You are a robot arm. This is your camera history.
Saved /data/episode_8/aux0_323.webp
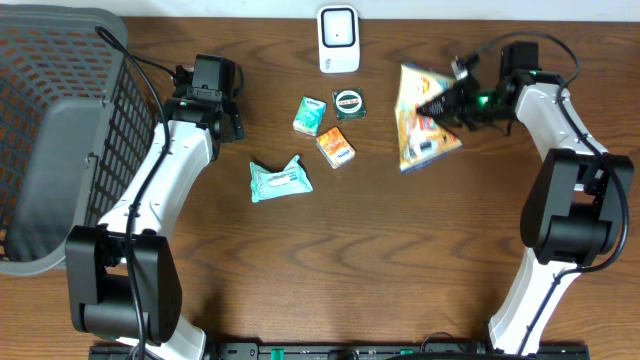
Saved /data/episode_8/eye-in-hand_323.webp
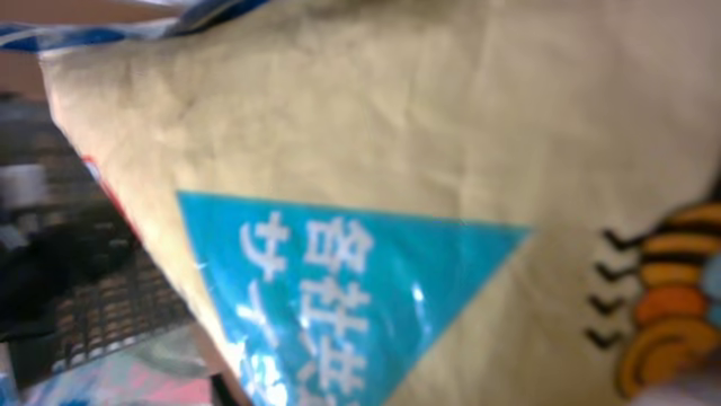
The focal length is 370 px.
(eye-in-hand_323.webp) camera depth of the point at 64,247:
371 mm
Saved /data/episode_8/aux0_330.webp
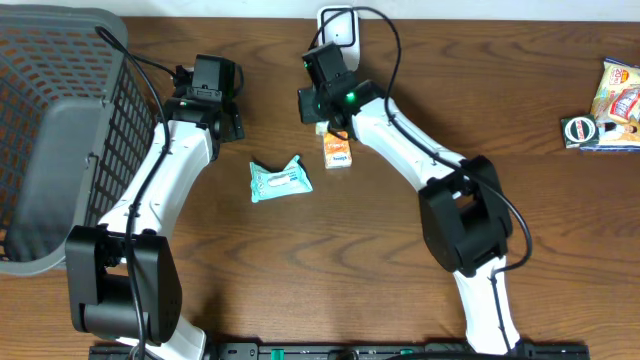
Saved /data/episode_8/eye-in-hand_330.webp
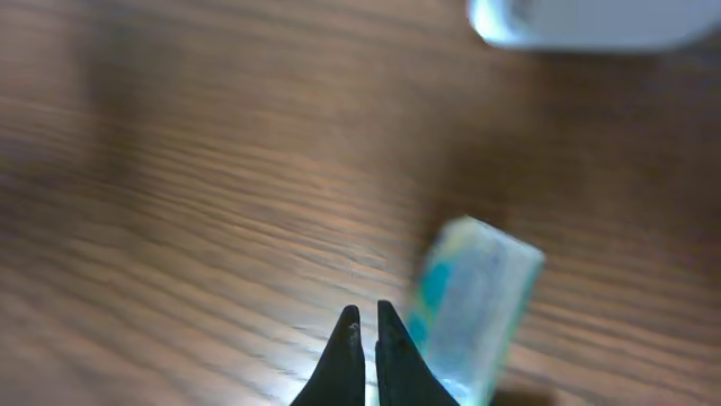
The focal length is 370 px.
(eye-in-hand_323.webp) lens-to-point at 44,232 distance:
370 mm
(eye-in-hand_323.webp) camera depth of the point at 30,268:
351 mm
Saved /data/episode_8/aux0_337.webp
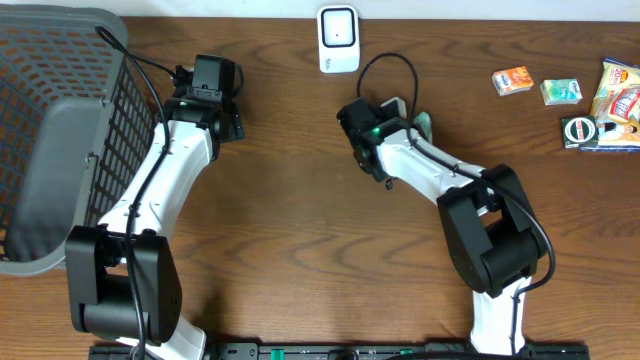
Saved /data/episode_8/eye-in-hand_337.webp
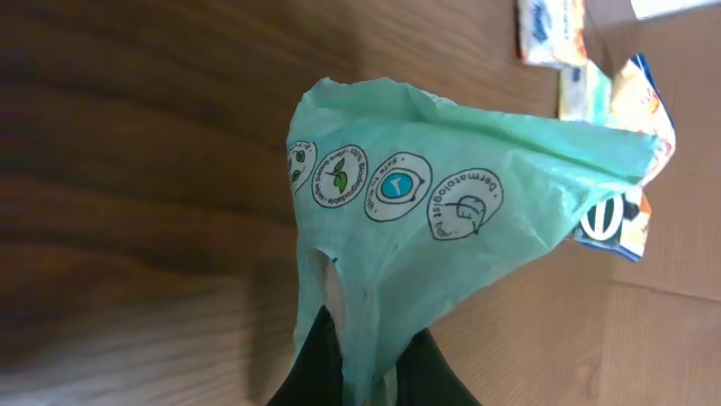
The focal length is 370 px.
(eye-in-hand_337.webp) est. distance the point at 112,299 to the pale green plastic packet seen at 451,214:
92 mm
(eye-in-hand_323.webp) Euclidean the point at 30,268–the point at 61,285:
32 mm
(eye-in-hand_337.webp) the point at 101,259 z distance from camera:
96 mm
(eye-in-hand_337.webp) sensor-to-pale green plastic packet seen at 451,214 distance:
79 mm
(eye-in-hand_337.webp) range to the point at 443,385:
58 mm
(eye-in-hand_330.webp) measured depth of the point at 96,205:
198 mm
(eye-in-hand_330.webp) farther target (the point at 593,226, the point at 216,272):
the point at 216,272
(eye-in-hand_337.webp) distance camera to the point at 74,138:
90 mm
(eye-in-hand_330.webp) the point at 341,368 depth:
65 mm
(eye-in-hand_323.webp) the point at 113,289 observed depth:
532 mm
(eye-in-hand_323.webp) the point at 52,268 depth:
362 mm
